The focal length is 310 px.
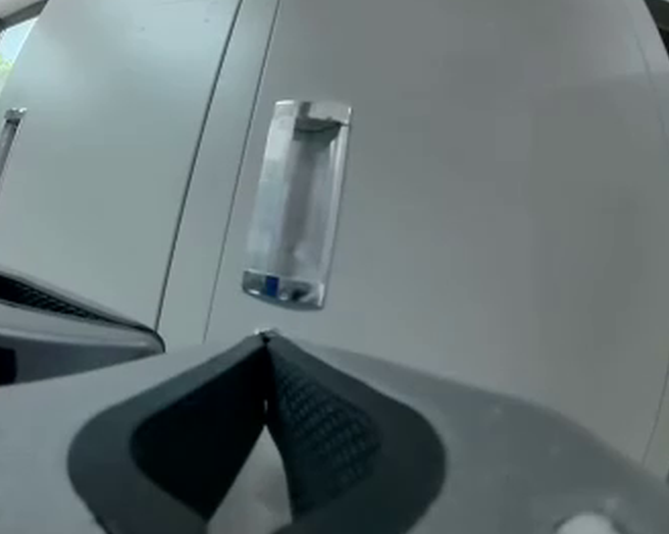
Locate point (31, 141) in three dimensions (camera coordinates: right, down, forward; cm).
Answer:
(-25.6, -9.2, 16.9)

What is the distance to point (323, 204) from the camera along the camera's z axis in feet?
0.500

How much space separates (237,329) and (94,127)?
0.178 metres

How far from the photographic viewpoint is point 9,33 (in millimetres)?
1162

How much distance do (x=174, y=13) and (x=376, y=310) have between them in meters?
0.253

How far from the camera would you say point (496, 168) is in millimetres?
149

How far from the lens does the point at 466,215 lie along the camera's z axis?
150mm

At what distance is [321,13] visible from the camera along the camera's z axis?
154 mm

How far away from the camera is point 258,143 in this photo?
156mm

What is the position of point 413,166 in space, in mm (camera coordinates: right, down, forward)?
(41, -49, 151)

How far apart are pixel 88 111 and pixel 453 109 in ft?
0.835

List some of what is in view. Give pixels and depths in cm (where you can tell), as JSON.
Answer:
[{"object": "clear recessed handle", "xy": [296, 198]}, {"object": "pale grey locker door", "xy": [472, 168], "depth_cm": 15.0}]

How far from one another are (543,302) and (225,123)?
0.641 feet

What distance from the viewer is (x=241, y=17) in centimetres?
15.8

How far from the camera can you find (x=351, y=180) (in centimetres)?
15.3
